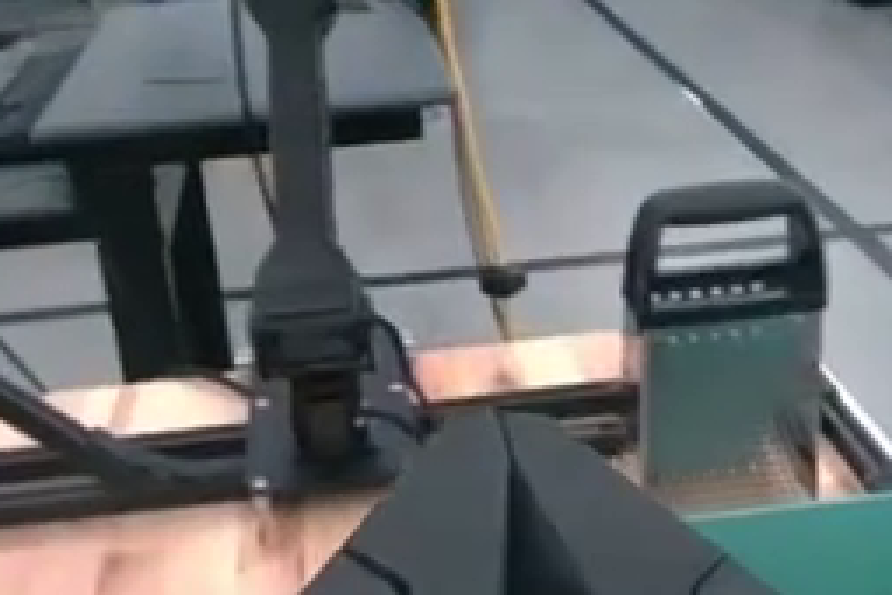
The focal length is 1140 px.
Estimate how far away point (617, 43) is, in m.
5.166
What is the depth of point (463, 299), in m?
2.992
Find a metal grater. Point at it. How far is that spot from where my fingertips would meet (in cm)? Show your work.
Where the fingertips would meet: at (517, 460), depth ≈ 10.9 cm
Metal grater: at (722, 309), depth ≈ 65.9 cm
Ahead = object depth − fingertip depth = 65.9 − 10.9 = 55.0 cm
Right of the fingertips ≈ 17.2 cm
Down from the fingertips ≈ 0.6 cm
Straight-line distance = √(ahead² + right² + down²) = √(55.0² + 17.2² + 0.6²) = 57.6 cm
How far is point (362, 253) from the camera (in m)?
3.293
